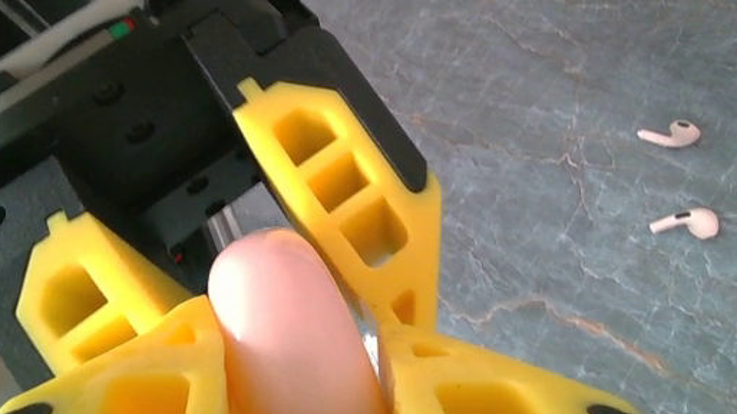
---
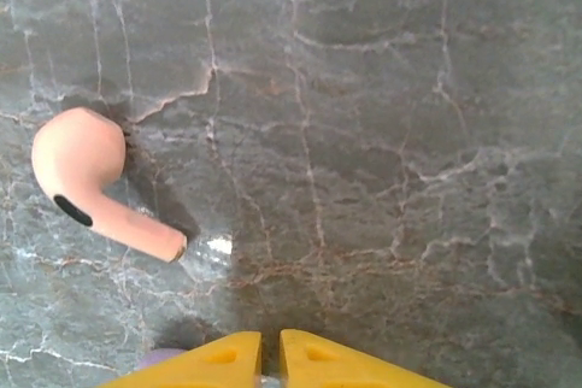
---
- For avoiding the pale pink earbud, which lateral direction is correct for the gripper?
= right
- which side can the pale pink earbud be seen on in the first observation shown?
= right
